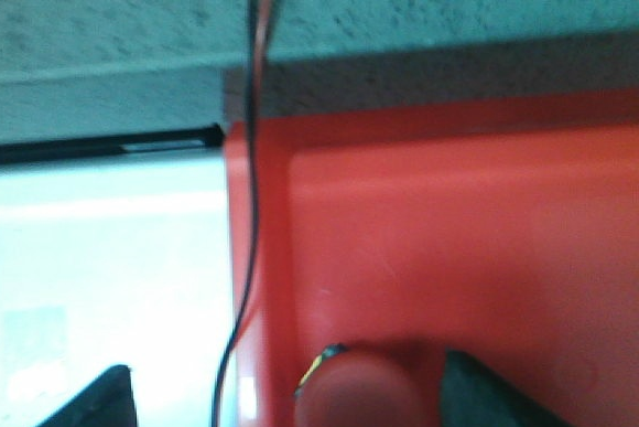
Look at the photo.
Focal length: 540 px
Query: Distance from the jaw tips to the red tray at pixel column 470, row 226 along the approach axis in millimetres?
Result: 130
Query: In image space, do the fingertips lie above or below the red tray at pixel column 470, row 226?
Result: below
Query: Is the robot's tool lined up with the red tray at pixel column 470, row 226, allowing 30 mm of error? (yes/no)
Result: no
